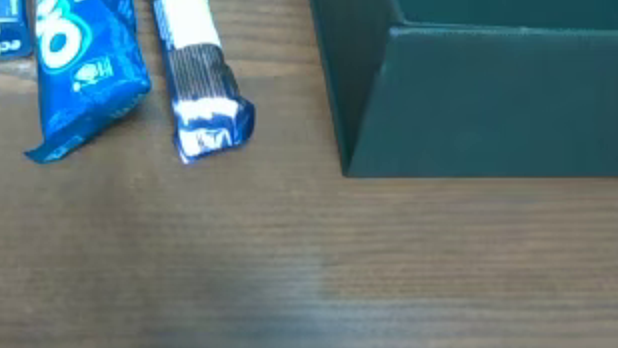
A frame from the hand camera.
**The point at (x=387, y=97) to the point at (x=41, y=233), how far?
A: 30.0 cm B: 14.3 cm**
B: 14.3 cm

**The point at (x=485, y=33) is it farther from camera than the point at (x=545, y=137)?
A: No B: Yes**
A: No

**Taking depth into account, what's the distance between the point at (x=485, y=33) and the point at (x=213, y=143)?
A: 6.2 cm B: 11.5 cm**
B: 11.5 cm

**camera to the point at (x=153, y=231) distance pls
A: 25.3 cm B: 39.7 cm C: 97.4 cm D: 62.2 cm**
A: 25.3 cm

